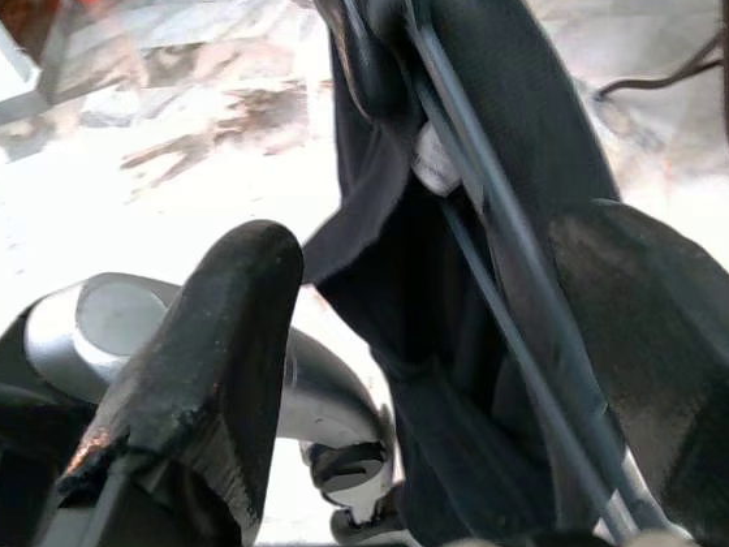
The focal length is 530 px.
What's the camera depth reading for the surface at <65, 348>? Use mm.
298
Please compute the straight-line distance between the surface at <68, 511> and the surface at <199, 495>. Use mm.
15
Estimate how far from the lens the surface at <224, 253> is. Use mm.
80
